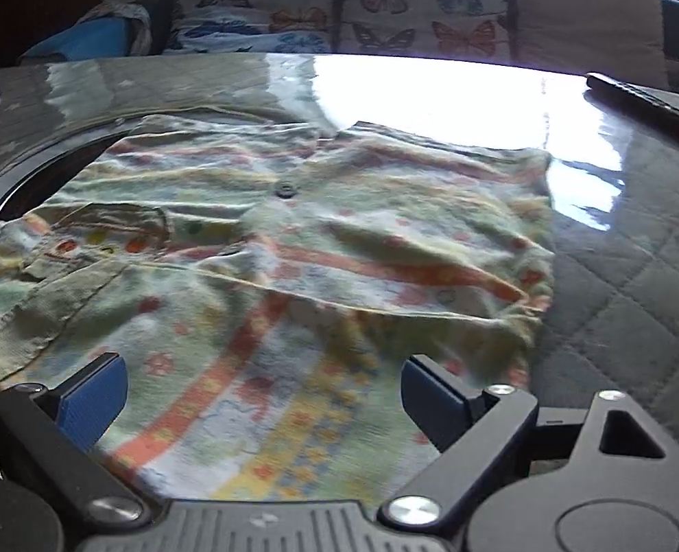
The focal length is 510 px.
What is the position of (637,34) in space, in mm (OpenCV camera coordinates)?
(1105, -817, 1446)

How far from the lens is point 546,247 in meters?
0.26

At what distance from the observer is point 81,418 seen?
9.6 cm

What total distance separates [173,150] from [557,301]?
0.965 feet

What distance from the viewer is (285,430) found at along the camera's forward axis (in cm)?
17.6

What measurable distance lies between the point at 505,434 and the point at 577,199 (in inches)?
11.40

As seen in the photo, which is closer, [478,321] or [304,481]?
[304,481]

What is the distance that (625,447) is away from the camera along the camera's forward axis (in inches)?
3.10

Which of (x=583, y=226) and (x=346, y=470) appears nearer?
(x=346, y=470)

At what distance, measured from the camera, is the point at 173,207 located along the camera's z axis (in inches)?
11.68

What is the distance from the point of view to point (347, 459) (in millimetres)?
168

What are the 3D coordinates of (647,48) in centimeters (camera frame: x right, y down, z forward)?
(114.5, -77.1, 145.3)

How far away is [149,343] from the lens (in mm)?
191

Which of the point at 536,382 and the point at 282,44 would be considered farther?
the point at 282,44

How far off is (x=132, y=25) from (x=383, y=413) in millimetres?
1807

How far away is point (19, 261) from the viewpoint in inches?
9.84

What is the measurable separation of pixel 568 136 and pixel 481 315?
0.27 m
